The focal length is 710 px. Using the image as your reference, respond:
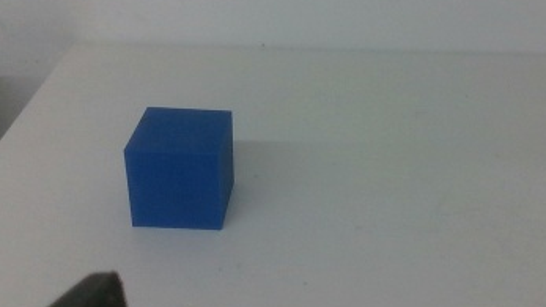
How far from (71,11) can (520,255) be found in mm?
452

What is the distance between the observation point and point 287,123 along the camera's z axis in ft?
1.745

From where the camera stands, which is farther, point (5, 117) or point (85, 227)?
point (5, 117)

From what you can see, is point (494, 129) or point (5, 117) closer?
point (494, 129)

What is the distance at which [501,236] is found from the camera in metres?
0.406

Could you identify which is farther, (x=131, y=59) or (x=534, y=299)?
(x=131, y=59)

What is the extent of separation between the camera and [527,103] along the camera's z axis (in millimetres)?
550

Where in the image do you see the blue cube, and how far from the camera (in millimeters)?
[178, 170], 394 millimeters

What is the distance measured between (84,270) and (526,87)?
1.239ft

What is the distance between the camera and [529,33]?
62.3 cm

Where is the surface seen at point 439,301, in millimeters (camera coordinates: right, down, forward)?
(85, 76, 361)

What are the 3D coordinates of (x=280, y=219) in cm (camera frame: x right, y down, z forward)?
(0.5, 4.0, 42.8)

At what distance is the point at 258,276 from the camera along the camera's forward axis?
38.5cm

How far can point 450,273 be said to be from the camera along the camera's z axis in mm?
380

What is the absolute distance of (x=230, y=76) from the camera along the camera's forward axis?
60.7 centimetres

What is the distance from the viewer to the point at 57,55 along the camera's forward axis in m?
0.678

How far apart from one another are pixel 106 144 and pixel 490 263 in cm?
27.6

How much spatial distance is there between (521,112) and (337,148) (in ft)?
0.507
